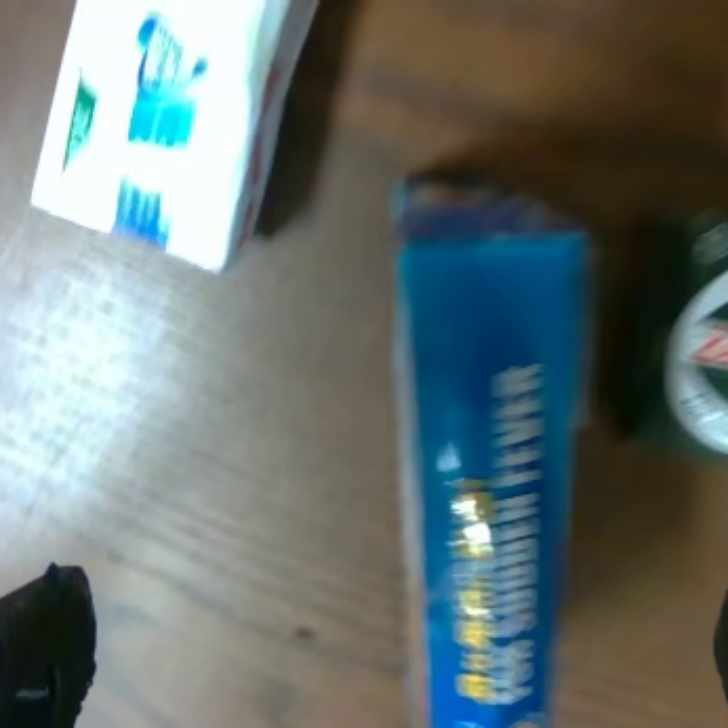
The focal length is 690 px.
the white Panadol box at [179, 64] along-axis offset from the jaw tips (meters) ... 0.093
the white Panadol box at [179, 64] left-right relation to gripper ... left
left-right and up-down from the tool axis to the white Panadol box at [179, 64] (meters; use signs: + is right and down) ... [-0.050, -0.072]
